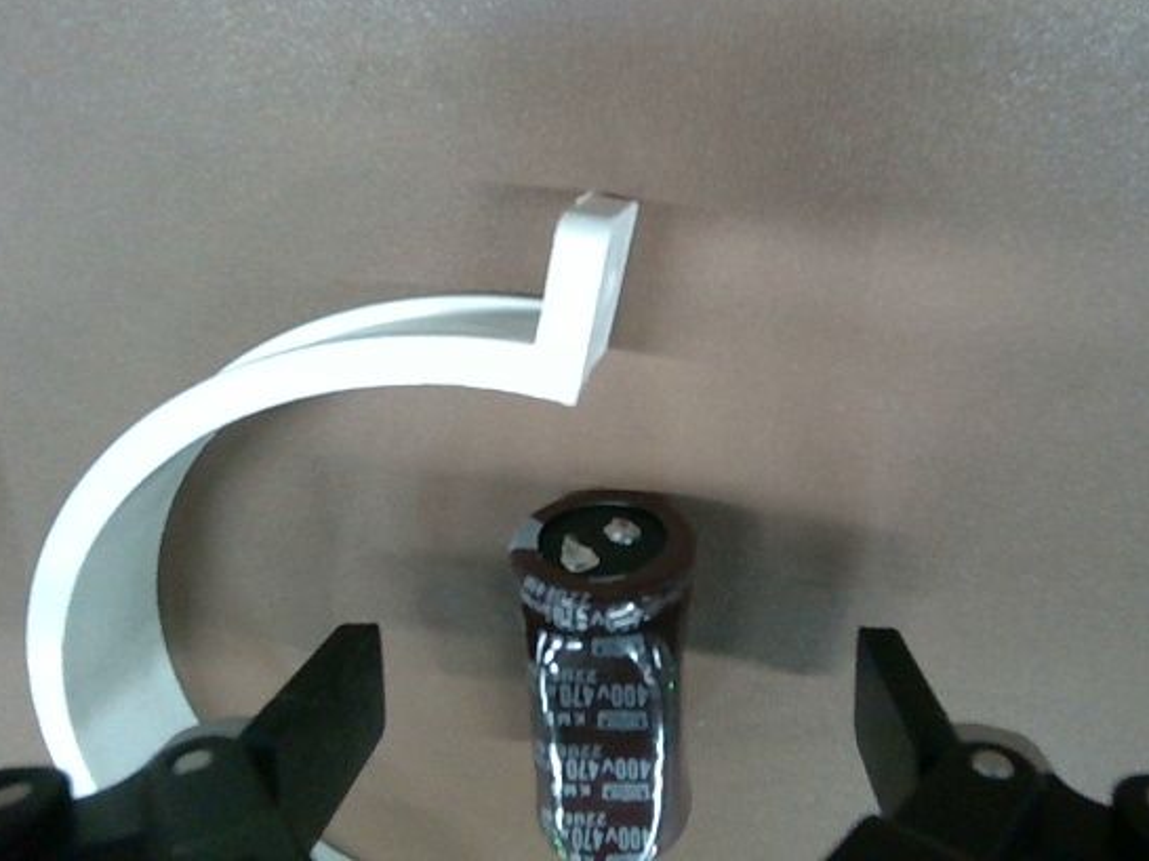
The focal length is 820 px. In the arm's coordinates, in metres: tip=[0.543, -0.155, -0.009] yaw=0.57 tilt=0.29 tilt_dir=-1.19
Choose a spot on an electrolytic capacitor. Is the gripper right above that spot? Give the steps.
Electrolytic capacitor: at (605, 674)
Where the gripper would land: (618, 673)
Offset right in the image ≈ 0.003 m
Offset up in the image ≈ 0.027 m
Image right, in the arm's axes = (cos(yaw), sin(yaw)) = (cos(0.57), sin(0.57)) = (0.842, 0.540)
Image up, in the arm's axes = (-sin(yaw), cos(yaw)) = (-0.540, 0.842)
Move = offset right * image right + offset up * image up = 0.003 * (0.842, 0.540) + 0.027 * (-0.540, 0.842) = (-0.012, 0.024) m
Goal = tip + move = (0.543, -0.155) + (-0.012, 0.024) = (0.531, -0.131) m
Length of the move = sqrt((-0.012)^2 + 0.024^2) = 0.027 m
Lined up (within 0.02 m)? 0.027 >= 0.02, so no
